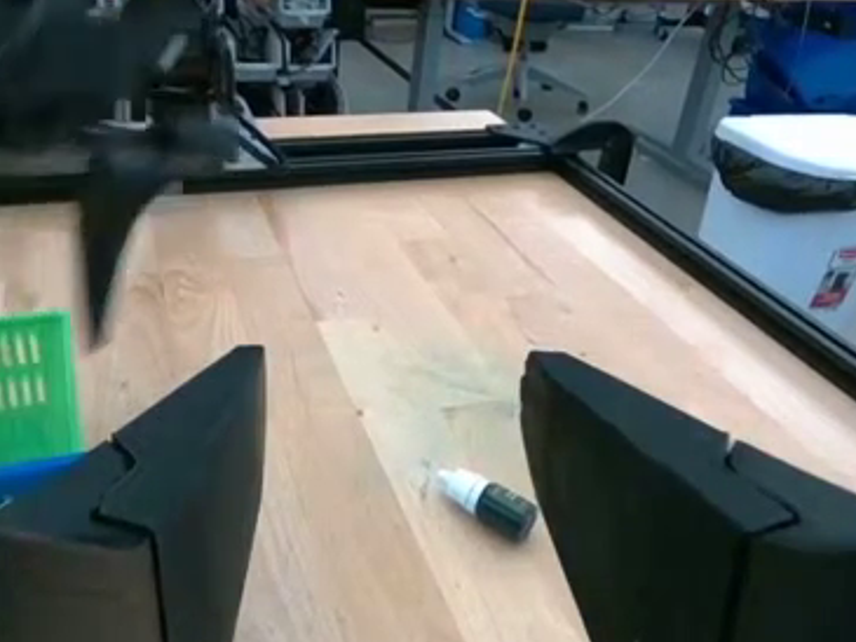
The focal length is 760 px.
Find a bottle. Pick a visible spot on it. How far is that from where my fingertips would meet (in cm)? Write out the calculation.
Where the fingertips would meet: at (393, 374), depth ≈ 10.9 cm
Bottle: at (505, 511), depth ≈ 34.8 cm
Forward = object depth - fingertip depth = 34.8 - 10.9 = 23.9 cm
Right of the fingertips ≈ 7.5 cm
Down from the fingertips ≈ 10.4 cm
Distance = √(forward² + right² + down²) = √(23.9² + 7.5² + 10.4²) = 27.1 cm
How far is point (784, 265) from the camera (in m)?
1.63
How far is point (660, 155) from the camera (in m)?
3.05
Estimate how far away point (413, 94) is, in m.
2.79
